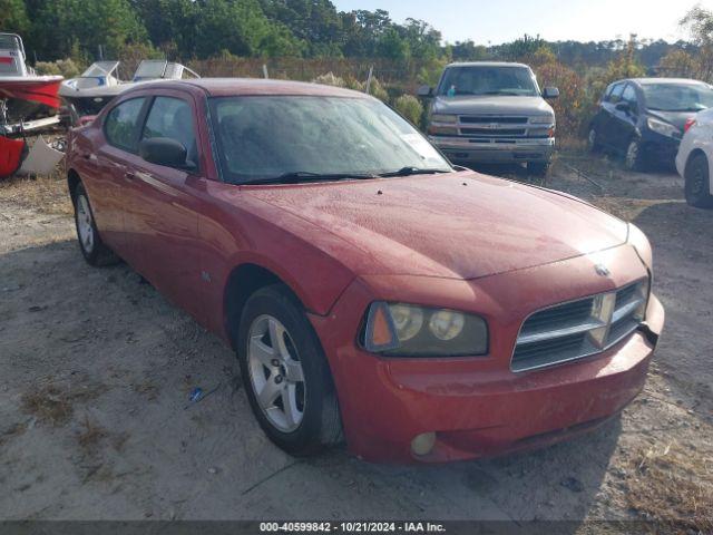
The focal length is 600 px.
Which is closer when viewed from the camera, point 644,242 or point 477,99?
point 644,242

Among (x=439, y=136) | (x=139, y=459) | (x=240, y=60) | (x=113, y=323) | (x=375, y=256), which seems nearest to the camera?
(x=375, y=256)

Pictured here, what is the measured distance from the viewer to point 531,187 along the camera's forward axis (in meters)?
3.85

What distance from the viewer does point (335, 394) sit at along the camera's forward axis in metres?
2.45

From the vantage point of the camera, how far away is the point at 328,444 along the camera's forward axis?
2.59 meters

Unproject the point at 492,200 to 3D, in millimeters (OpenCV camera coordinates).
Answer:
(753, -372, 3305)

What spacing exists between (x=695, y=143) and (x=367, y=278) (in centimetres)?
760

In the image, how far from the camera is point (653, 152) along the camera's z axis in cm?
1077

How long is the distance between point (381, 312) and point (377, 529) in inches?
35.3

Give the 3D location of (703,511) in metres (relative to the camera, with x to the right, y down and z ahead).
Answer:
(1.45, 1.01, 2.50)

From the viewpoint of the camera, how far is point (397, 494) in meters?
2.60

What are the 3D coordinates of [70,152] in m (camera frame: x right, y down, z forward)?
(-2.61, -1.05, 5.47)

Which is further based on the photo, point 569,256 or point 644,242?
point 644,242

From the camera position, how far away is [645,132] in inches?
422

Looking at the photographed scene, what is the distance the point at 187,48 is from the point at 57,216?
45.3 meters

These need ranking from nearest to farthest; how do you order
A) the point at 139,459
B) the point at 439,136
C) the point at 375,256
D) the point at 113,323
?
the point at 375,256 < the point at 139,459 < the point at 113,323 < the point at 439,136

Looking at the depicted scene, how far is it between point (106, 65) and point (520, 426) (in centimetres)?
1572

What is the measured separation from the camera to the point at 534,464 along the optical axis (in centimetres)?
280

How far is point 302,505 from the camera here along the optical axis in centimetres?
252

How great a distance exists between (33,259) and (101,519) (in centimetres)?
400

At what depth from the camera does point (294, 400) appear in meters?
2.76

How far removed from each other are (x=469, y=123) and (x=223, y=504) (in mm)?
7959
